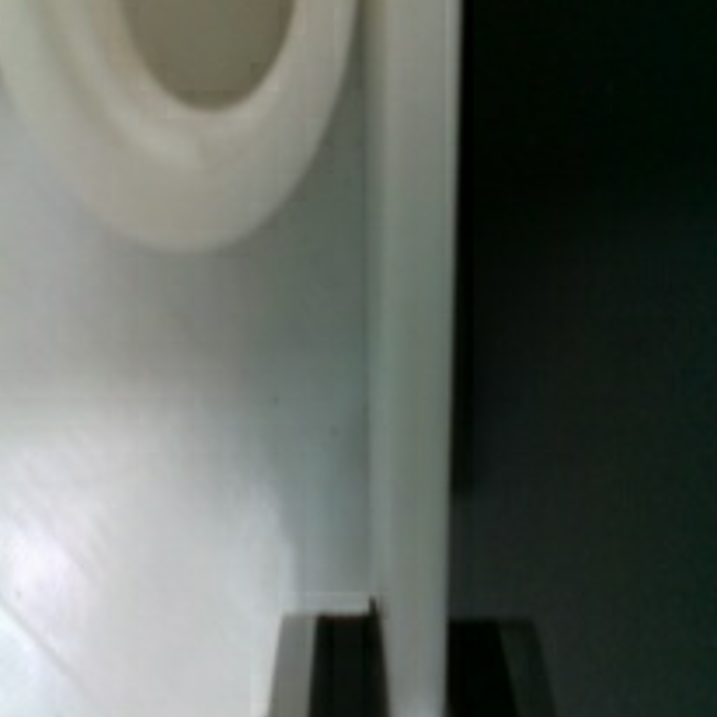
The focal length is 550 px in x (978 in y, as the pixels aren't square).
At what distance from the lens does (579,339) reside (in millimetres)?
110

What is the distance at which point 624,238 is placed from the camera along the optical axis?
0.106m

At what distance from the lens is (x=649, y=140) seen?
0.338 ft

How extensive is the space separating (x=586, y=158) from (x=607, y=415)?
3.1 cm

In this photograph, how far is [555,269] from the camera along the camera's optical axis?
0.350 ft

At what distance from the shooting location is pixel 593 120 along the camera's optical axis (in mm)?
102

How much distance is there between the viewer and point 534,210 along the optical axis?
10.4cm

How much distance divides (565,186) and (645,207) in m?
0.016

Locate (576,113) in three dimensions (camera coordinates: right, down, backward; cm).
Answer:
(4.0, -2.5, -10.1)

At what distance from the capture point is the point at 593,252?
0.349 ft

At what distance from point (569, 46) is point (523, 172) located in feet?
0.047

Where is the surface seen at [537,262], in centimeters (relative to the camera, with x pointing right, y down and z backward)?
(3.5, -1.0, -10.6)

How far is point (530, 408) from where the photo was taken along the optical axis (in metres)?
0.112

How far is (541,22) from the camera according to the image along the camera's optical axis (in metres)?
0.098

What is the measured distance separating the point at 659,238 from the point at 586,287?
15 mm

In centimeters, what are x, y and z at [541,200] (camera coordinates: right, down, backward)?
(3.5, -1.7, -10.4)

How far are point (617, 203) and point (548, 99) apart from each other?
19 millimetres
